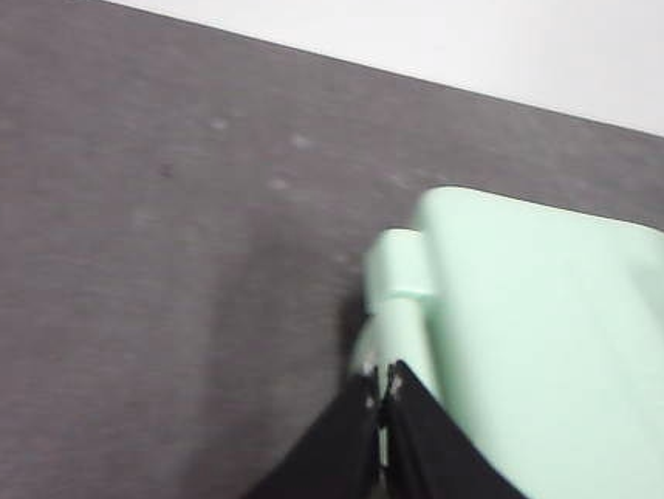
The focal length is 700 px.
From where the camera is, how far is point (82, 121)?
1.615 ft

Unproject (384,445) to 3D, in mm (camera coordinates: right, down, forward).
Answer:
(8, 31, 112)

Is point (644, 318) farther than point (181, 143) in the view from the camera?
No

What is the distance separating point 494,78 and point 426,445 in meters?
0.70

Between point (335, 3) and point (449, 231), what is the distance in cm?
41.9

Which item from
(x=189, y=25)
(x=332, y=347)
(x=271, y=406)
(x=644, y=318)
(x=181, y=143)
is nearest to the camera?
(x=644, y=318)

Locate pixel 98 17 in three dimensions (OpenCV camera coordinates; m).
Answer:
(-0.207, -0.206, 0.635)

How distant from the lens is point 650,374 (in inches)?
11.12

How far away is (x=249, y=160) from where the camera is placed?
50.9 centimetres

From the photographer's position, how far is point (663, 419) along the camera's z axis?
263mm

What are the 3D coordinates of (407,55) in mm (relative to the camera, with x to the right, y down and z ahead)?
(78, -202, 718)

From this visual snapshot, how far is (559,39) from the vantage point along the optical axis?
0.71m

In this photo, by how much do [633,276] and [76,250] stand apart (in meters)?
0.29

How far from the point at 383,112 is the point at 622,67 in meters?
0.29

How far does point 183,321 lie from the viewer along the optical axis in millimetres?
367

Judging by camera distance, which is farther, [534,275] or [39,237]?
[39,237]

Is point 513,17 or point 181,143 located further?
point 513,17

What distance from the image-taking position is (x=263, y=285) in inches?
15.95

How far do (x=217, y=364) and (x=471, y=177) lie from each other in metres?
0.31

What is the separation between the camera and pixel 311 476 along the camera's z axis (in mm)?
85

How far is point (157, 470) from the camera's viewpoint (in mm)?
299

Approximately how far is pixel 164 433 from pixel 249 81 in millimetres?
376

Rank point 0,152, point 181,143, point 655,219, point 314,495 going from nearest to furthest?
point 314,495, point 0,152, point 181,143, point 655,219
